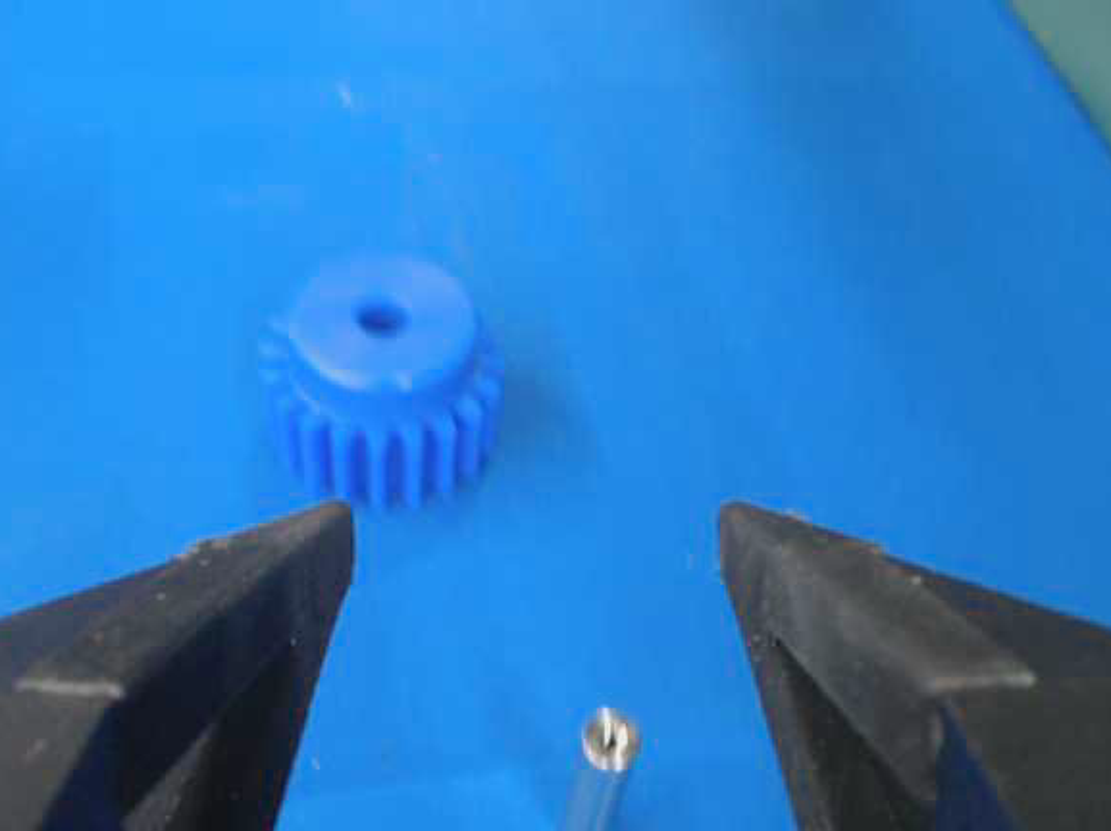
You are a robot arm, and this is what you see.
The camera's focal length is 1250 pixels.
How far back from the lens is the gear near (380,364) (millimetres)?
305 mm
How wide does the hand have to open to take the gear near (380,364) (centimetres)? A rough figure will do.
6 cm
